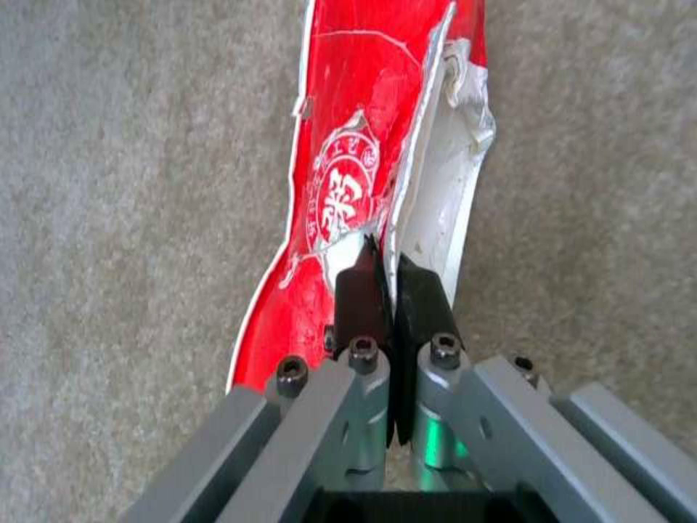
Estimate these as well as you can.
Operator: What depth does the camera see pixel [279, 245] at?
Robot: Approx. 19.2 cm
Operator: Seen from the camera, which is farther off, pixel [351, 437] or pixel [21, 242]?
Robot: Pixel [21, 242]
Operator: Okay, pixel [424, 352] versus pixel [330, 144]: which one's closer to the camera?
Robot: Pixel [424, 352]
